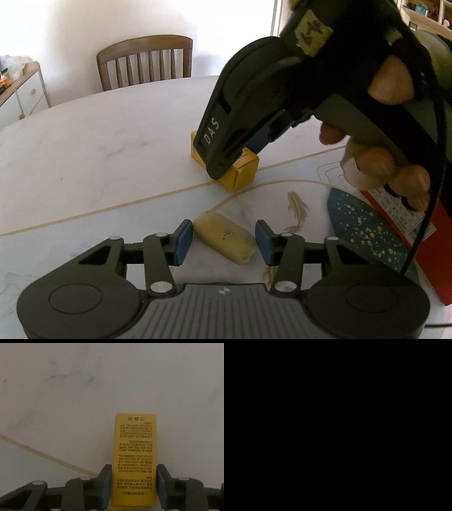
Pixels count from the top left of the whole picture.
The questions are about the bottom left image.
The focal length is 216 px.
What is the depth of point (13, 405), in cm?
21.5
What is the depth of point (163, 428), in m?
0.20
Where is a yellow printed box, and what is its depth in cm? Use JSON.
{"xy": [134, 453], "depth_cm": 14.1}
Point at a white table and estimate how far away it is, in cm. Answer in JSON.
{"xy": [140, 352], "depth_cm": 23.6}
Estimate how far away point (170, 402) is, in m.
0.21
